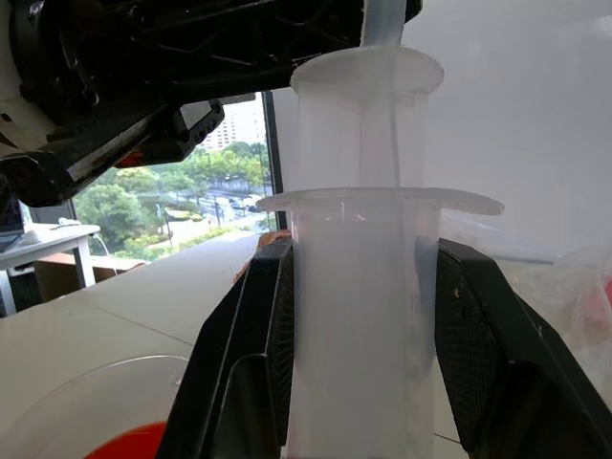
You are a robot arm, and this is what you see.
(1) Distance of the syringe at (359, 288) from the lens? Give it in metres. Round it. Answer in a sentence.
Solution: In camera coordinates, the syringe at (359, 288) has a depth of 0.08 metres.
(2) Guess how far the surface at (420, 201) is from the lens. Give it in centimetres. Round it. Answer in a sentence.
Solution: The camera is separated from the surface at (420, 201) by 8 centimetres.
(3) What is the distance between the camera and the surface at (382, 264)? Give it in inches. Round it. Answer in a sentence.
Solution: Relative to the camera, the surface at (382, 264) sits at a depth of 3 inches.
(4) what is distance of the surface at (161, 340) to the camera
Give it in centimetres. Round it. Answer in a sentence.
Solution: In camera coordinates, the surface at (161, 340) has a depth of 44 centimetres.
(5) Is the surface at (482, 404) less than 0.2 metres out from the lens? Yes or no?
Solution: yes
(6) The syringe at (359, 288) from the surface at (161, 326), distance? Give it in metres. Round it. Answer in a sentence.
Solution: The 3D distance between the syringe at (359, 288) and the surface at (161, 326) comes to 0.46 metres.
